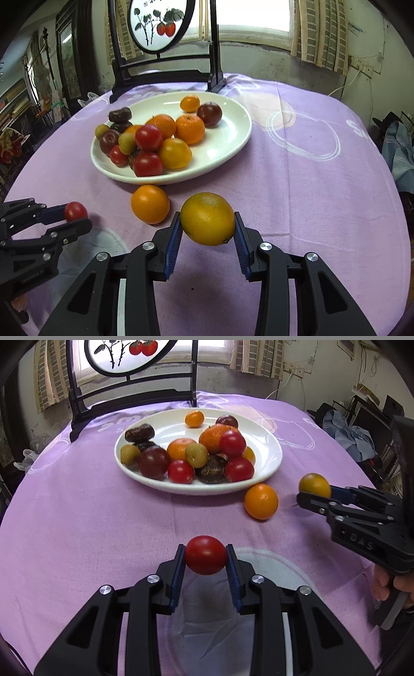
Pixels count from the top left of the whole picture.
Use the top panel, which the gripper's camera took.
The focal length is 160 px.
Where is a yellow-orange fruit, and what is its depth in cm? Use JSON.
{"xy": [207, 218], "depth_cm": 9.8}
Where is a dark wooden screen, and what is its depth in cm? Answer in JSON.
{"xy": [168, 77], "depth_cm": 39.2}
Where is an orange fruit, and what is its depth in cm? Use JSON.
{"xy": [150, 204], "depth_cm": 13.4}
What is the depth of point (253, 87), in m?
0.373
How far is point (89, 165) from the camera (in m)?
0.218
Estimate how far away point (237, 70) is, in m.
0.831
